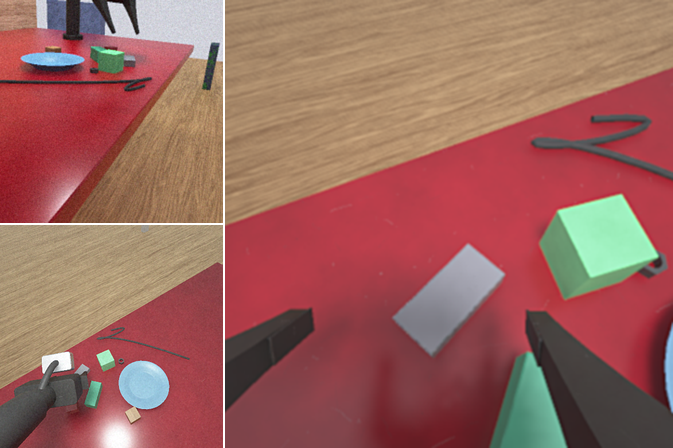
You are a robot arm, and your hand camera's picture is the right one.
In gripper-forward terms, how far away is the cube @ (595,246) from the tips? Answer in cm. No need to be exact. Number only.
6
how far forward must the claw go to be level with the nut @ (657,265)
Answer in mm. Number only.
107
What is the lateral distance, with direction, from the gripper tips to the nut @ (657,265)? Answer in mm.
right 163
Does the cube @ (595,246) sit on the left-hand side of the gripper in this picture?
No
